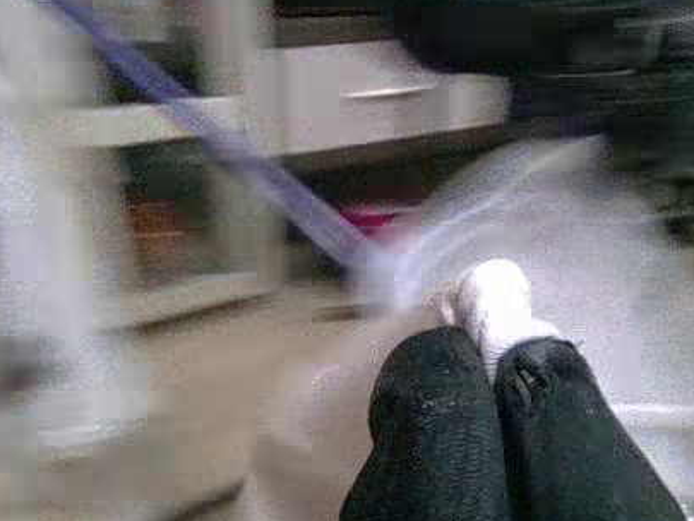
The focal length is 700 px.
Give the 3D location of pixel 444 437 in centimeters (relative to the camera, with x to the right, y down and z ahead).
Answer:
(1.0, 1.8, 6.9)

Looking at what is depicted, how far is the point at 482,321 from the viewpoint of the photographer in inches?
3.82

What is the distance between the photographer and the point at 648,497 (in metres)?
0.060

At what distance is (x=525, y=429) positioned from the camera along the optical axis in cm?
6.5

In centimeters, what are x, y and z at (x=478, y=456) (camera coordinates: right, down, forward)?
(1.3, 1.9, 6.7)

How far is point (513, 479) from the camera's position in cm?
6.4

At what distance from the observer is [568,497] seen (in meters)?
0.060

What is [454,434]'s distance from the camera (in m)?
0.069

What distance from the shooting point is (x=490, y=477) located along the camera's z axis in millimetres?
64

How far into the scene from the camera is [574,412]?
0.066m

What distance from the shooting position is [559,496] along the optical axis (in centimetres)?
6.0
